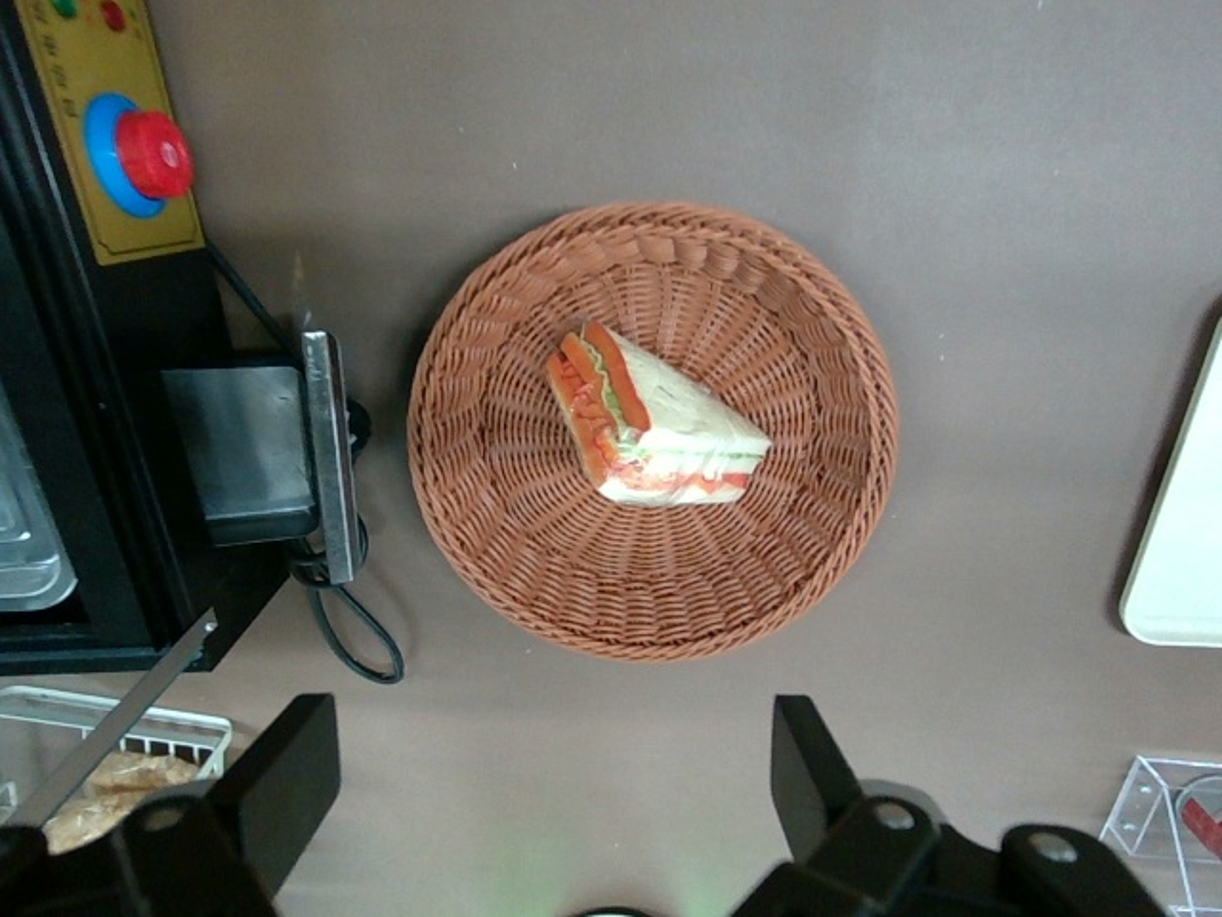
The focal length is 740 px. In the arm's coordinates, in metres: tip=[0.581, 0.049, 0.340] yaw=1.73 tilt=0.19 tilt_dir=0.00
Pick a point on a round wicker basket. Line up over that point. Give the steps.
Round wicker basket: pixel (501, 325)
Spot straight below the gripper: (603, 412)
Offset right in the picture: about -0.065 m
Offset up in the picture: about 0.033 m
Picture right, in the arm's axes = (cos(yaw), sin(yaw)) = (cos(1.73), sin(1.73)) = (-0.159, 0.987)
Picture up, in the arm's axes = (-sin(yaw), cos(yaw)) = (-0.987, -0.159)
Move = offset right * picture right + offset up * picture up = -0.065 * (-0.159, 0.987) + 0.033 * (-0.987, -0.159) = (-0.022, -0.069) m
Goal = tip + move = (0.581, 0.049) + (-0.022, -0.069) = (0.559, -0.020) m
Length of the move = sqrt((-0.022)^2 + (-0.069)^2) = 0.072 m
Lined up to begin with (within 0.02 m)? 0.072 >= 0.02, so no
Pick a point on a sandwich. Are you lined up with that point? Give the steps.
Sandwich: pixel (650, 426)
Spot straight below the gripper: (603, 412)
Offset right in the picture: about 0.024 m
Offset up in the picture: about 0.001 m
Picture right, in the arm's axes = (cos(yaw), sin(yaw)) = (cos(1.73), sin(1.73)) = (-0.159, 0.987)
Picture up, in the arm's axes = (-sin(yaw), cos(yaw)) = (-0.987, -0.159)
Move = offset right * picture right + offset up * picture up = 0.024 * (-0.159, 0.987) + 0.001 * (-0.987, -0.159) = (-0.005, 0.024) m
Goal = tip + move = (0.581, 0.049) + (-0.005, 0.024) = (0.576, 0.073) m
Length of the move = sqrt((-0.005)^2 + 0.024^2) = 0.025 m
Lined up (within 0.02 m)? 0.025 >= 0.02, so no
